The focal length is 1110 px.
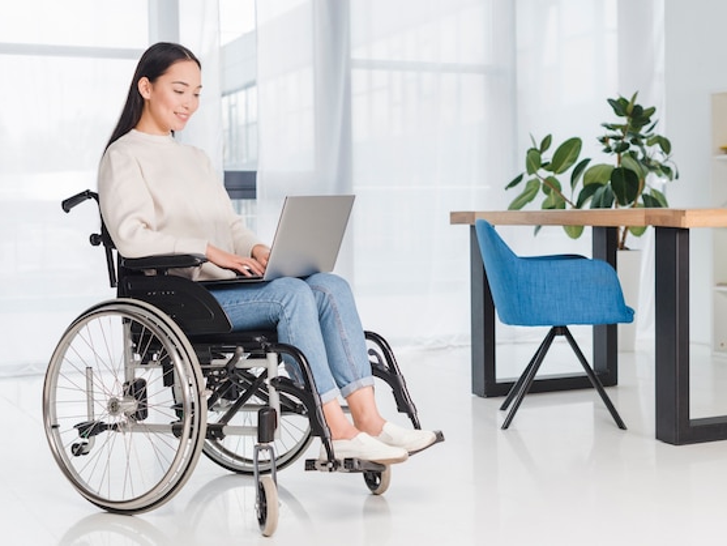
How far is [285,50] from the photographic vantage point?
17.6ft

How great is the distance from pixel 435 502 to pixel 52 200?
295cm

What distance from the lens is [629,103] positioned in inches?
208

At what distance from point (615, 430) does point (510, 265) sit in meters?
0.62

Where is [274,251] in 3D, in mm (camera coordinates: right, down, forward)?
(-203, -49, 2553)

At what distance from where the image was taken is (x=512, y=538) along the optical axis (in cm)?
235

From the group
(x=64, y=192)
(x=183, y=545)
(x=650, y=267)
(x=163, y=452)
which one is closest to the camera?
(x=183, y=545)

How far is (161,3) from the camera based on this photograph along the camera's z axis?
16.9 ft

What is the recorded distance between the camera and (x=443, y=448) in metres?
3.27

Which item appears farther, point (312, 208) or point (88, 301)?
point (88, 301)

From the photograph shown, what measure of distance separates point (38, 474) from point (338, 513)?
3.18 feet

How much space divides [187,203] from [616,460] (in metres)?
1.37

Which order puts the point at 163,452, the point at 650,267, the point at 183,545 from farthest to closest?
the point at 650,267 > the point at 163,452 > the point at 183,545

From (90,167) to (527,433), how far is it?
2.57m

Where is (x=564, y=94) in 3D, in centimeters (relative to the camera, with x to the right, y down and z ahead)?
(109, -97, 604)

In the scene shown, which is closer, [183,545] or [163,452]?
[183,545]

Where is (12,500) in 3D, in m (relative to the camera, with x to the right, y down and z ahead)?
(-0.88, 0.57, 2.79)

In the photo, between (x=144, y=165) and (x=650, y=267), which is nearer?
(x=144, y=165)

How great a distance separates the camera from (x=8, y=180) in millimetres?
4936

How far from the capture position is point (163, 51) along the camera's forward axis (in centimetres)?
275

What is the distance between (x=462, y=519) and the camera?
251cm

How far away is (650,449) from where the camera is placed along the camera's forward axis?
3.21 meters

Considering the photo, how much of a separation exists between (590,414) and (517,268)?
2.12 ft
